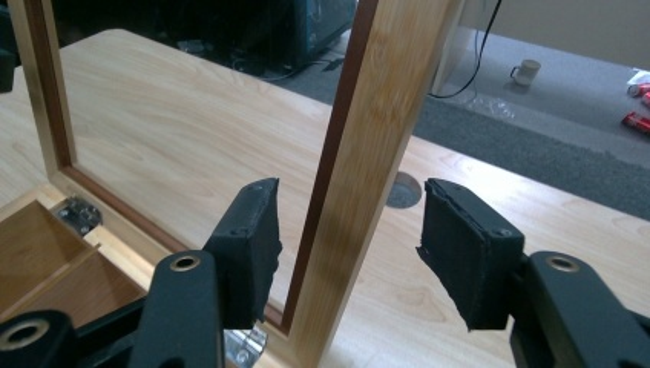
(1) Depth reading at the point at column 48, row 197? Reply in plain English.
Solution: The camera is 8.9in from the point at column 48, row 197.
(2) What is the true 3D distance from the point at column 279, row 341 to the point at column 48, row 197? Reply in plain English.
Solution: They're about 7.6in apart.
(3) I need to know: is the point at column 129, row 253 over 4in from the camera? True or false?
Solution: true
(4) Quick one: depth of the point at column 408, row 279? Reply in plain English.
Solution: Estimated at 10.6in.
